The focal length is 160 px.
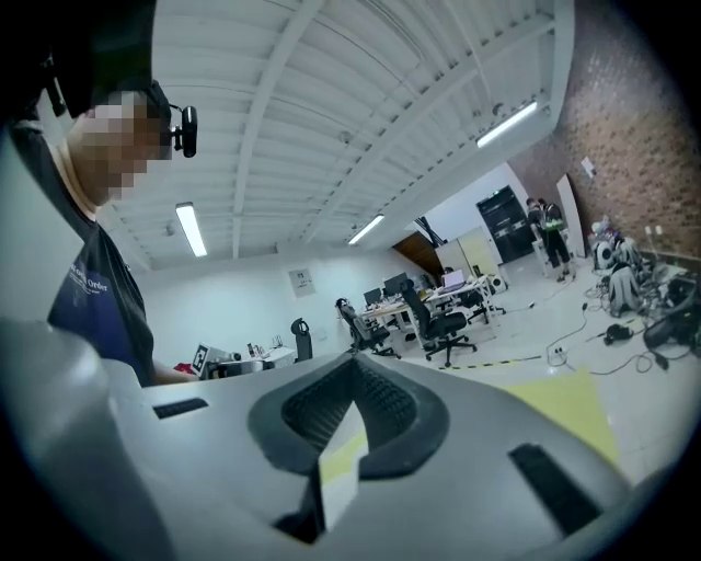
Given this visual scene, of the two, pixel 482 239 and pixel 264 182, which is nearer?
pixel 264 182

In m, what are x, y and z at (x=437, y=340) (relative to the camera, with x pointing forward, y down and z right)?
(2.325, 0.995, 1.363)

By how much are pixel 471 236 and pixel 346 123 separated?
5.276 metres

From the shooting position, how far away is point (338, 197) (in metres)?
2.716

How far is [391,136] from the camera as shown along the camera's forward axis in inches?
68.48

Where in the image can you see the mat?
[569,411]

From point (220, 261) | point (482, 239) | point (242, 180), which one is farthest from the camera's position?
point (482, 239)

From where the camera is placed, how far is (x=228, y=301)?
9.215 feet

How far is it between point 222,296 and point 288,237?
1.951 m

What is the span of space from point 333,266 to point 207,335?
3282 mm

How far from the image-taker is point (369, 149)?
2.020 m

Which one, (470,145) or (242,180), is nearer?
(242,180)

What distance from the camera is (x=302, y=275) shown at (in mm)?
3836

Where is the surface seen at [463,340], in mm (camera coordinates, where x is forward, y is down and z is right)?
(2040, 922, 1645)

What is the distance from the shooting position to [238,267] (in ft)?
10.276

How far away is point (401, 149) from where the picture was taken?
2181 mm

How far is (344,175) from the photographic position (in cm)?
245.6

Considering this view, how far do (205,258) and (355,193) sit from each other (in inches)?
133.14
